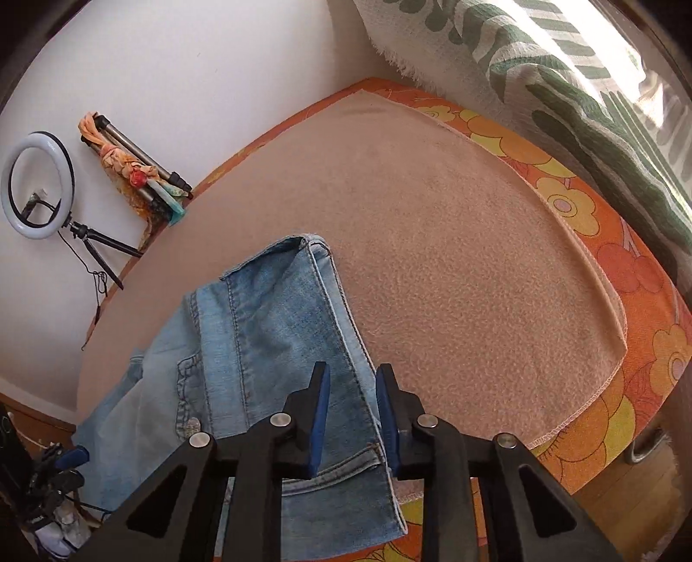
| the blanket at pixel (454, 260) depth | 0.17 metres |
| point (333, 142) compared to point (209, 154), nearer | Point (333, 142) |
| estimated depth of point (519, 111) | 0.20 metres |
| point (360, 100) minus point (360, 359) depth | 0.18 metres |
| distance from camera to point (248, 415) | 0.15 metres |
